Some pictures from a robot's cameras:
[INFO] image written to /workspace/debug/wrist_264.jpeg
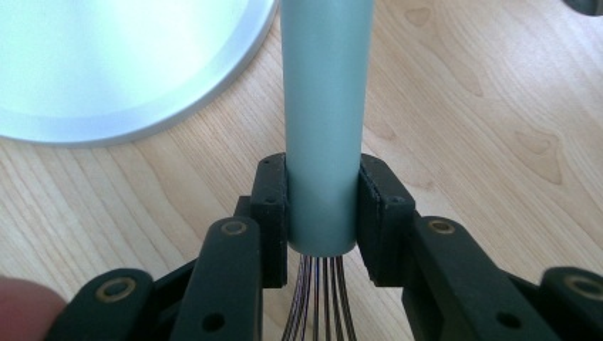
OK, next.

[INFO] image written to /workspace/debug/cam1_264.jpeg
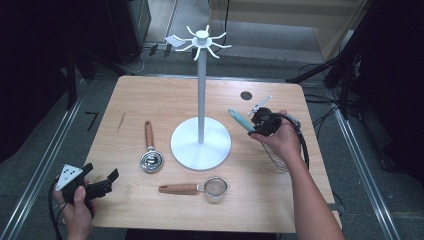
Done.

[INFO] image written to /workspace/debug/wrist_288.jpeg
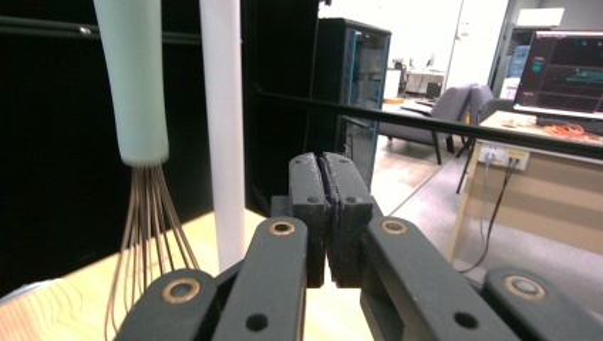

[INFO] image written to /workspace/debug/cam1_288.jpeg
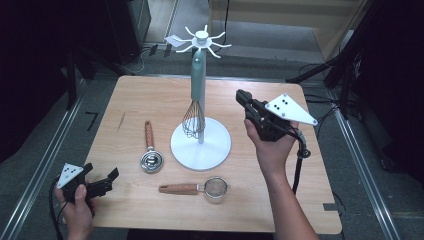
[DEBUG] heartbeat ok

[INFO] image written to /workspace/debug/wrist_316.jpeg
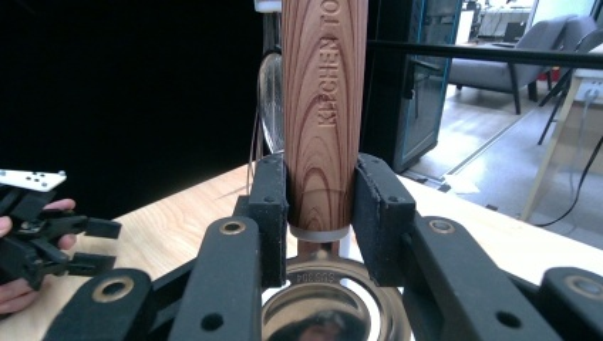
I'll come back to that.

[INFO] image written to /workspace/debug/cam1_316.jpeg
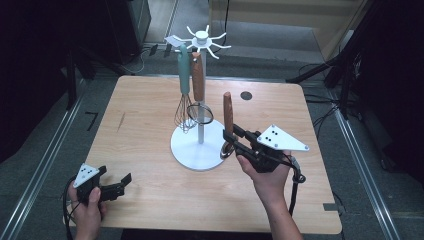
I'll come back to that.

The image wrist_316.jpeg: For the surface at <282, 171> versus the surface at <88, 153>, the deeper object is the surface at <88, 153>.
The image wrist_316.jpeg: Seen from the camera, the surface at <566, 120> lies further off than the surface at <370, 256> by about 1.119m.
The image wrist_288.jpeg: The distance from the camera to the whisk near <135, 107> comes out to 0.126m.
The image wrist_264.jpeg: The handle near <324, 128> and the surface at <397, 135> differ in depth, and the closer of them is the handle near <324, 128>.
